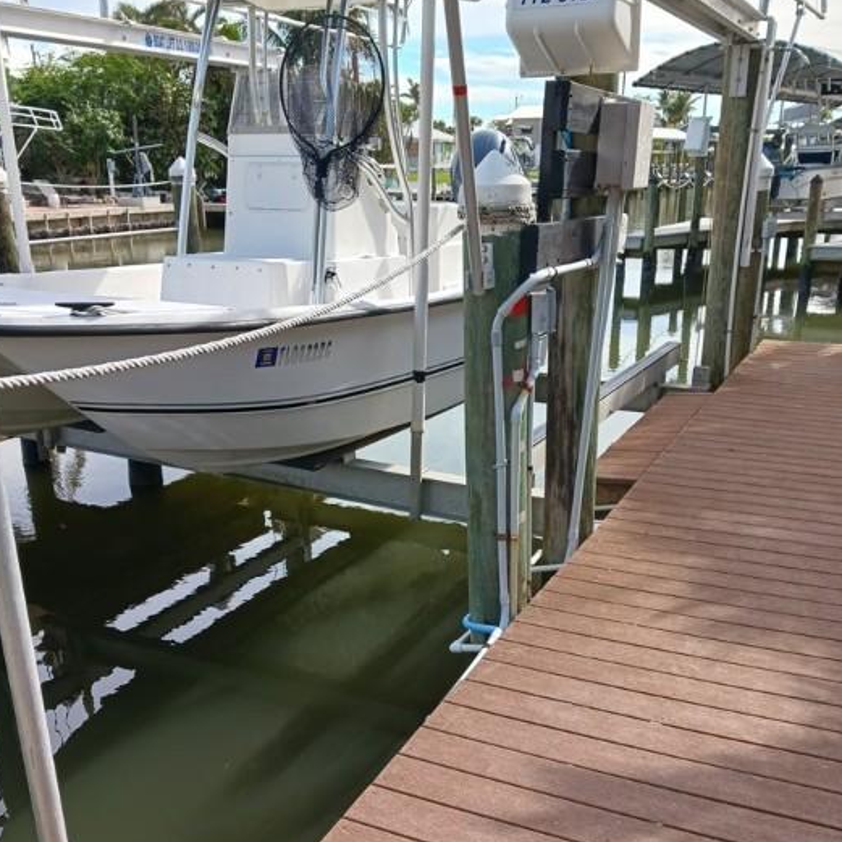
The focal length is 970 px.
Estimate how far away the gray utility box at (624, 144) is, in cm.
376.2
